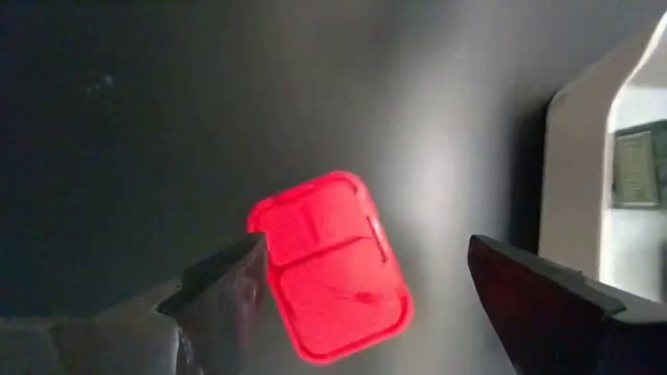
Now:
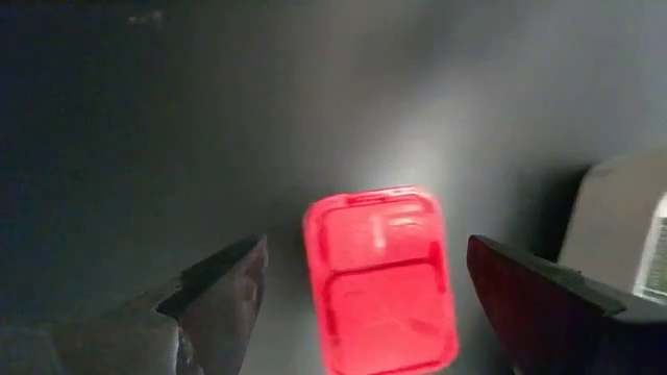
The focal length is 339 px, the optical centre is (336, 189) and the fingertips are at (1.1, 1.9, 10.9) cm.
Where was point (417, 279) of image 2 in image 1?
[358, 255]
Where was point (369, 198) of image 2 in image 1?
[297, 192]
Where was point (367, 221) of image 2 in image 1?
[298, 213]
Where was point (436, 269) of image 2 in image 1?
[374, 241]
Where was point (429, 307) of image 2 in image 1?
[376, 278]
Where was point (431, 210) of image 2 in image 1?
[356, 189]
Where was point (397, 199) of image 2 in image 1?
[323, 186]
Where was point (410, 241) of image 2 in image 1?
[342, 222]
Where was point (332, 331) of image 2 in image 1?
[293, 319]
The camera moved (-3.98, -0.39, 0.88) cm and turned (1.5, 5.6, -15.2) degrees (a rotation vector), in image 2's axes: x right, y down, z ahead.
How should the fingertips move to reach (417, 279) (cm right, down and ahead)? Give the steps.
Same point in image 1: (358, 255)
Lens distortion: small
Corrected for the turn = (358, 255) rotated by (-1.5, -5.6, 15.2) degrees = (306, 263)
Disparity in x = 306 - 417 = -111 px
Pixels from centre = 306 - 336 = -30 px
Depth = (focal length × move right - pixels from centre × move ahead) / disparity = (339 × (-3.98) - (-30) × 0.88) / (-111) = (-1349.22 - (-26.4)) / (-111) = -1322.82 / (-111) = 11.9 cm
Right of the camera = (x - centre x) × depth / focal length = (417 - 336) × 11.9 / 339 = 2.8 cm
Down from the camera = (y - centre y) × depth / focal length = (279 - 189) × 11.9 / 339 = 3.2 cm
From the fingertips = (right, down, depth) - fingertips = (2.8, 3.2, 11.9) - (1.1, 1.9, 10.9) = (1.7, 1.3, 1.0) cm
Would the fingertips close on that exact spot? maybe
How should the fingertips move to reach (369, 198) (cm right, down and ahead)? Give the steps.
Same point in image 1: (297, 192)
Lens distortion: small
Corrected for the turn = (297, 192) rotated by (-1.5, -5.6, 15.2) degrees = (263, 186)
Disparity in x = 263 - 369 = -106 px
Pixels from centre = 263 - 336 = -73 px
Depth = (focal length × move right - pixels from centre × move ahead) / disparity = (339 × (-3.98) - (-73) × 0.88) / (-106) = (-1349.22 - (-64.24)) / (-106) = -1284.98 / (-106) = 12.1 cm
Right of the camera = (x - centre x) × depth / focal length = (369 - 336) × 12.1 / 339 = 1.2 cm
Down from the camera = (y - centre y) × depth / focal length = (198 - 189) × 12.1 / 339 = 0.3 cm
From the fingertips = (right, down, depth) - fingertips = (1.2, 0.3, 12.1) - (1.1, 1.9, 10.9) = (0.1, -1.6, 1.2) cm
Would the fingertips close on that exact spot? no
